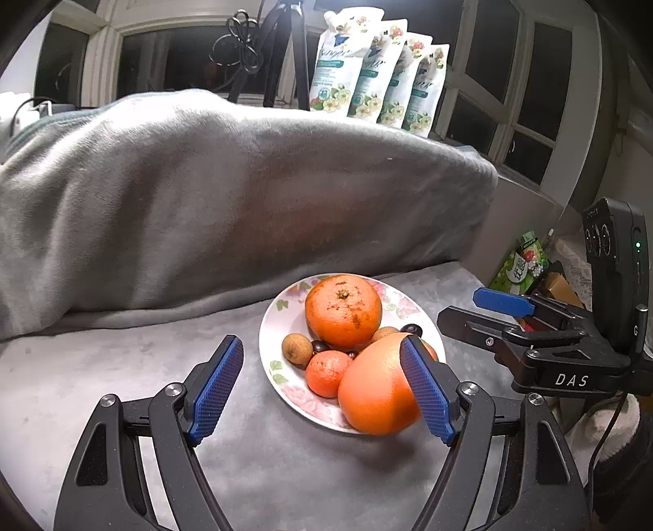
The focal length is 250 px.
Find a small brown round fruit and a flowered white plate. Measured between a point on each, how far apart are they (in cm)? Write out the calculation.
Small brown round fruit: pixel (296, 345), depth ≈ 19.7 cm
Flowered white plate: pixel (284, 317), depth ≈ 23.6 cm
Offset in the image plane ≈ 2.2 cm
Depth offset = 23.6 − 19.7 = 3.9 cm
Total distance = √(offset in the image plane² + depth offset²) = √(2.2² + 3.9²) = 4.5 cm
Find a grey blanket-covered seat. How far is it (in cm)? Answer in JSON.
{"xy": [155, 220], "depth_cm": 17.7}
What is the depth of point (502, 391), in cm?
21.4
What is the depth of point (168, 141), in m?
0.142
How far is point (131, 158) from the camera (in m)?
0.132
